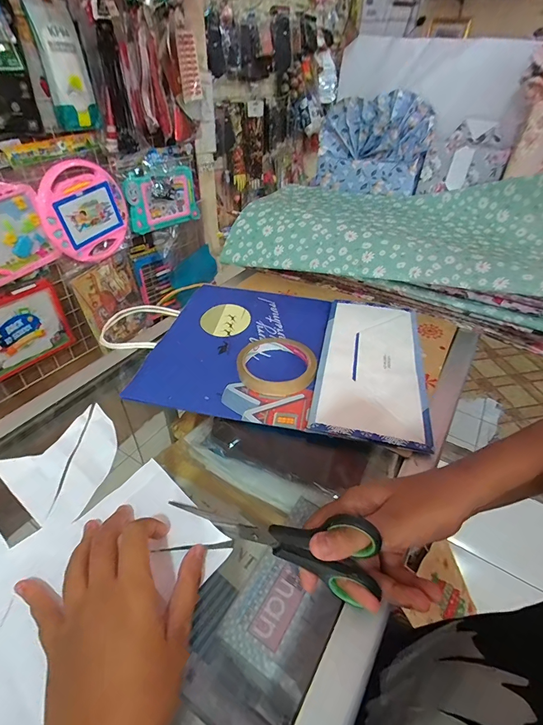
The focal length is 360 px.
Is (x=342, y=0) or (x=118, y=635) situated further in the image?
(x=342, y=0)

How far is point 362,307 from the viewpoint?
1.704 ft

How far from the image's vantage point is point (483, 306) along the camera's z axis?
1.577 ft

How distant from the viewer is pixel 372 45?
639 mm

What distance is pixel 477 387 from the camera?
1949mm

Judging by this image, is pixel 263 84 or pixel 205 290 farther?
pixel 263 84

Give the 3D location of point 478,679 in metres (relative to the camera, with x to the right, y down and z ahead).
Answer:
(0.113, 0.173, 0.196)

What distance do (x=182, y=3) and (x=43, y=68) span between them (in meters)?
0.46

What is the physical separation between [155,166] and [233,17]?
815 millimetres

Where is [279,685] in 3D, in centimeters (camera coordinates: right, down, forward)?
(0.7, 27.8, 31.0)

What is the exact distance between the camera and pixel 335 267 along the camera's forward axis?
20.62 inches

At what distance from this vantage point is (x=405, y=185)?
0.68 metres

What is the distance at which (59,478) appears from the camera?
31.5 cm

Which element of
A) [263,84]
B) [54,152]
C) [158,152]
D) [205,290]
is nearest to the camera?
[205,290]

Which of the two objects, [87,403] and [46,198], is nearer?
[87,403]

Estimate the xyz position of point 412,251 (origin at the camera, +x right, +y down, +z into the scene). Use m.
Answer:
(0.191, -0.150, 0.486)

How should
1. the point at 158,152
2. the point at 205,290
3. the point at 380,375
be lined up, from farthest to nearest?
the point at 158,152
the point at 205,290
the point at 380,375

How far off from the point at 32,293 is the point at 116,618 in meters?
1.11

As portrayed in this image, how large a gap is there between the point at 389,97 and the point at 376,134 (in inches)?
2.79

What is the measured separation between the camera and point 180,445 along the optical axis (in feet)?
1.83

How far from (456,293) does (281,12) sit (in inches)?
70.10

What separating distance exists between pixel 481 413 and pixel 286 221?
1650mm

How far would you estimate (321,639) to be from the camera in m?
0.33
